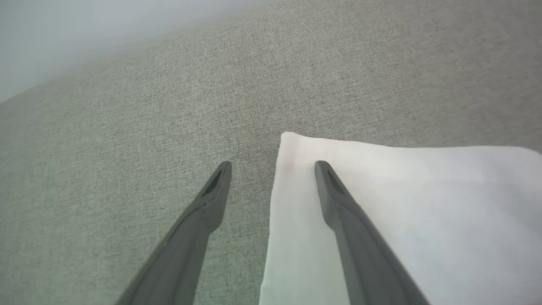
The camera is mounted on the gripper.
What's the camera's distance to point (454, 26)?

Maybe 12.3 centimetres.

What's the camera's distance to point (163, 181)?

Maybe 11.7 centimetres.

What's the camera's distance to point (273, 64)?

Maybe 12.9 centimetres.

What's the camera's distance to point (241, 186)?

Maybe 11.1 centimetres.

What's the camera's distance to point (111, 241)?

Maybe 11.2 centimetres.

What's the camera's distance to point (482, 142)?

Maybe 10.3 centimetres.

